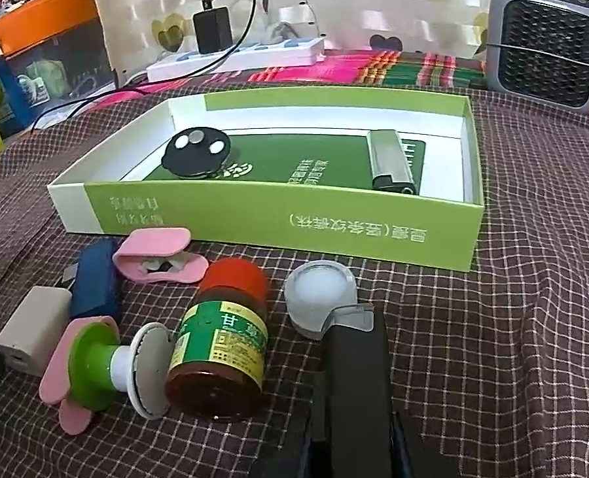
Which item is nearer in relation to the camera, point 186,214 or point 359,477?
point 359,477

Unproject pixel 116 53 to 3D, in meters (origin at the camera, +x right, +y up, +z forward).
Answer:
(-0.305, 0.326, 0.588)

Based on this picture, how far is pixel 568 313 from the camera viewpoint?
137mm

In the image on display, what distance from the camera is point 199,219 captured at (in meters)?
0.194

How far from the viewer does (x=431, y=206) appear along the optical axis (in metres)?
0.151

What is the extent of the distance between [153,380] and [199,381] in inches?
0.86

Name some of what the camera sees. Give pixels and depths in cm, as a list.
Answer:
- green box [279,222]: 18.1 cm

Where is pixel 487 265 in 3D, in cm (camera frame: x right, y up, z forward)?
(8.7, -1.0, 16.8)

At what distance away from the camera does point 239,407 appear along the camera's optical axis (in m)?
0.118

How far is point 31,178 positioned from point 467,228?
0.390 meters

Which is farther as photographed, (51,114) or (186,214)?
(51,114)

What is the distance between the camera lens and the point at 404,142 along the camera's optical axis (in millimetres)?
268

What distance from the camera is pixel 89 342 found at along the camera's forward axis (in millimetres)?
130

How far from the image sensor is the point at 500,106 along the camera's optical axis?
0.336 metres

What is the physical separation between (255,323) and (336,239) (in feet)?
0.203

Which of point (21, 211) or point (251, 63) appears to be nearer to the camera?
point (21, 211)

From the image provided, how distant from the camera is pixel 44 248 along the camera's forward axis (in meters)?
0.238

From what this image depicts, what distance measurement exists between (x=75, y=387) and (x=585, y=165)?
1.125 ft
